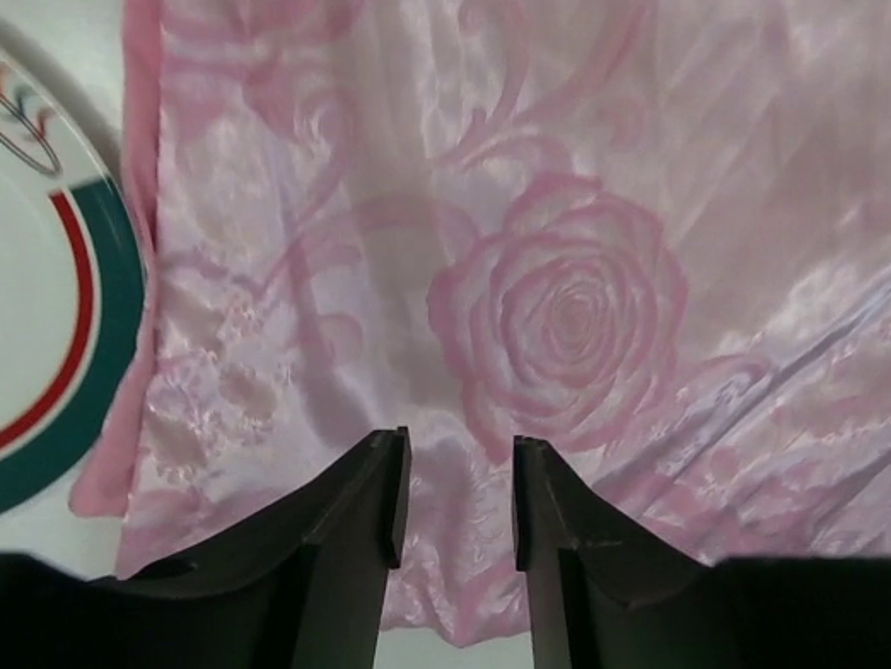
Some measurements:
plate (x, y) ... 5,352
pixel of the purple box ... No purple box visible
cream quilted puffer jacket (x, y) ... No cream quilted puffer jacket in this image
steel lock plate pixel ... No steel lock plate in this image
